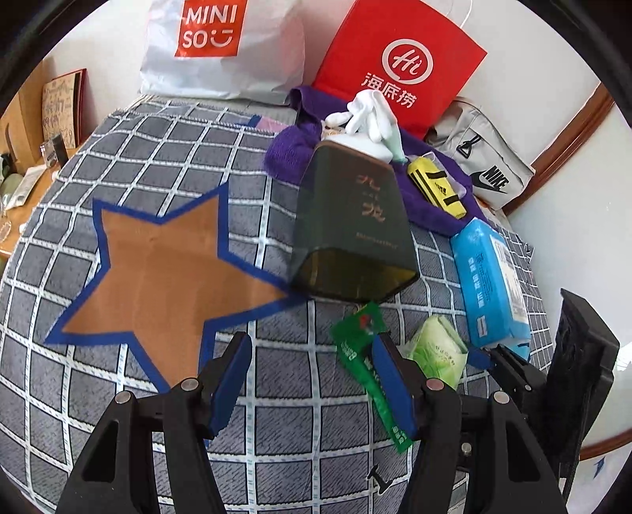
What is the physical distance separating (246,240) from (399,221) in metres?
0.117

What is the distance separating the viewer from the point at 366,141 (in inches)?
10.31

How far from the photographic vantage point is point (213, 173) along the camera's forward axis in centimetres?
20.3

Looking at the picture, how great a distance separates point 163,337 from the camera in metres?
0.129

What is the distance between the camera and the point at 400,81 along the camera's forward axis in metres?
0.280

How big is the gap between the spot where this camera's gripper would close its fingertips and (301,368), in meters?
0.038

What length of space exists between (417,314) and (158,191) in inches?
10.39

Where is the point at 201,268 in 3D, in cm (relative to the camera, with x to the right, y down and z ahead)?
(-7.8, -0.5, 16.0)

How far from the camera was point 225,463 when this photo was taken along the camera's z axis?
0.355 ft

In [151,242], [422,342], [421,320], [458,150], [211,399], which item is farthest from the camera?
[458,150]

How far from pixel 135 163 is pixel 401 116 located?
407 mm

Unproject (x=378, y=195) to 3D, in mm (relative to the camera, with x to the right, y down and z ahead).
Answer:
(50, -60, 172)

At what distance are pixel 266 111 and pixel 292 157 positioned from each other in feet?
0.523

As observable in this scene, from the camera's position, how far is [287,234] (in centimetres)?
19.9

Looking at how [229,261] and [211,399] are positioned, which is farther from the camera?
[229,261]

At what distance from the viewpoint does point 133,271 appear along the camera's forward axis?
137 mm

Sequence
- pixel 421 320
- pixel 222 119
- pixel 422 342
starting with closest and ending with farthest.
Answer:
pixel 422 342 < pixel 421 320 < pixel 222 119

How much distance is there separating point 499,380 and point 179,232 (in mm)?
296

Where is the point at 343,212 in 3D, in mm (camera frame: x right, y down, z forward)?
(19, -40, 149)

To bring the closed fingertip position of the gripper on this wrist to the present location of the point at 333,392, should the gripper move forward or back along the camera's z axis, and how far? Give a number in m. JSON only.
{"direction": "forward", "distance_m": 0.023}

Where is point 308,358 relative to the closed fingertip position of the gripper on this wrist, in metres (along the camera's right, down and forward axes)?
(-0.002, 0.023, 0.030)

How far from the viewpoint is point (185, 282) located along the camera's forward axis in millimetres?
151

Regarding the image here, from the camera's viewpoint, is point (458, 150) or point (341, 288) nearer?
point (341, 288)

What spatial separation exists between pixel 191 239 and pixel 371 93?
252mm

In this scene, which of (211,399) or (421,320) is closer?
(211,399)

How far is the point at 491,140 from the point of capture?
13.49 inches

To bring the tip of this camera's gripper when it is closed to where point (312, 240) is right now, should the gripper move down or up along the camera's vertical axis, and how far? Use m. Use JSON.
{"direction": "up", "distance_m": 0.054}
